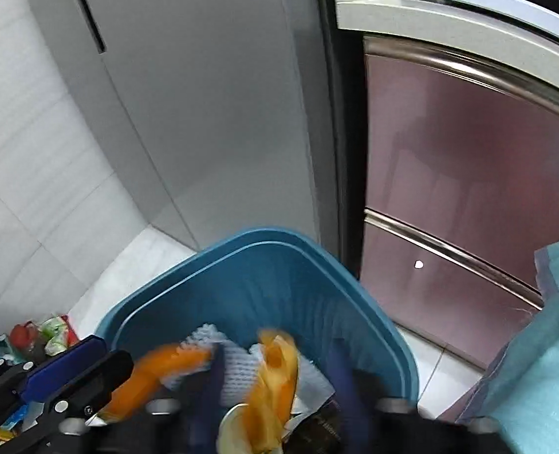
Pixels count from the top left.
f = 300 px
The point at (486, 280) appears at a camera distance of 43.6 cm.
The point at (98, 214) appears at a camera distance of 109.1 cm.
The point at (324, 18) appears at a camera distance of 32.6 cm.
